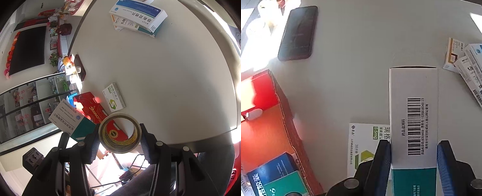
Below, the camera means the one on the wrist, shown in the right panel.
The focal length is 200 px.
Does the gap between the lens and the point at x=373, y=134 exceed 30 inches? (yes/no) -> No.
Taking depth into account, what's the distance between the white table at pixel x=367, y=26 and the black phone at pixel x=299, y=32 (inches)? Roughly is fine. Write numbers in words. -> Six inches.
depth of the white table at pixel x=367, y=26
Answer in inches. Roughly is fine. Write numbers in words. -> Sixteen inches.
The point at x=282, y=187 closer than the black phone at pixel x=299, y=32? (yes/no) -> Yes.
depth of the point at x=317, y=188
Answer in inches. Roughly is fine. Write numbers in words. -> Nine inches.
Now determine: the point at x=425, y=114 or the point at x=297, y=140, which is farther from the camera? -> The point at x=297, y=140.
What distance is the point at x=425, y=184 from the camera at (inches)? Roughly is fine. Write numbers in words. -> Four inches.
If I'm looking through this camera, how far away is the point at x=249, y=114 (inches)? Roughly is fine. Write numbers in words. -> Twelve inches.
